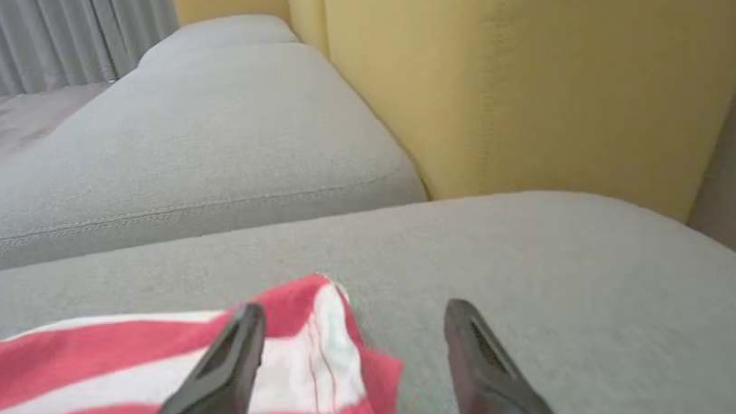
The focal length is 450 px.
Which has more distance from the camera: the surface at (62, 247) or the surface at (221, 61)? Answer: surface at (221, 61)
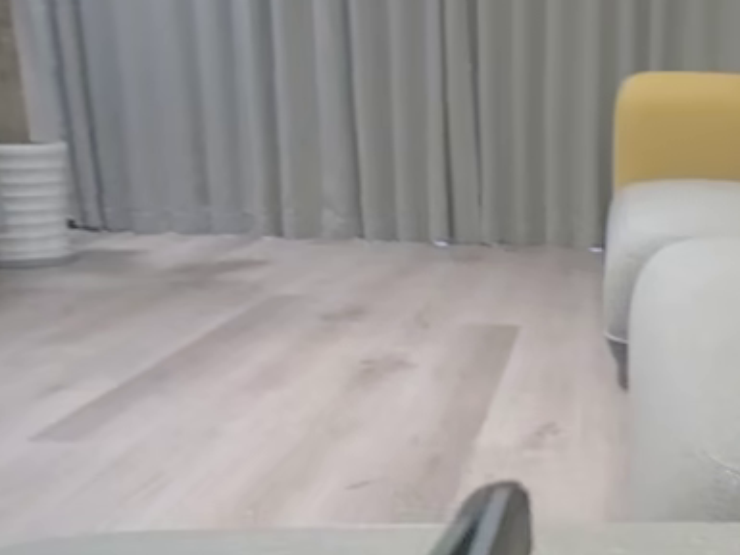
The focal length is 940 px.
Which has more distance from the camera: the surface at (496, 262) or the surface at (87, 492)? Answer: surface at (496, 262)
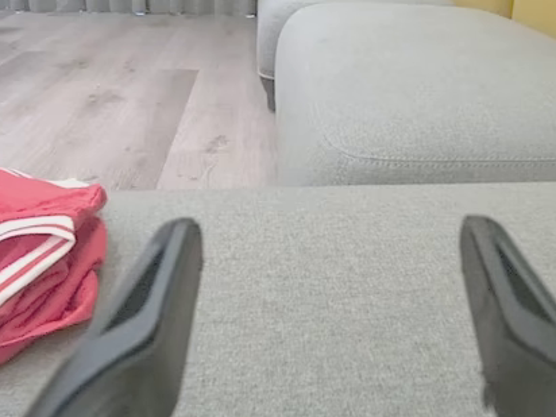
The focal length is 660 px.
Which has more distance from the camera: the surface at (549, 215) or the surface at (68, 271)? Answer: surface at (549, 215)
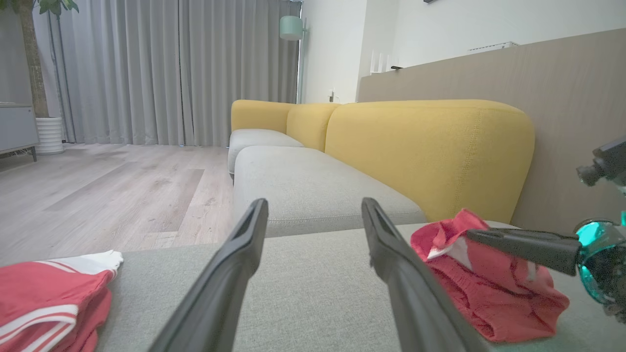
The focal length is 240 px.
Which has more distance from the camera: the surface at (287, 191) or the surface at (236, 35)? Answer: surface at (236, 35)
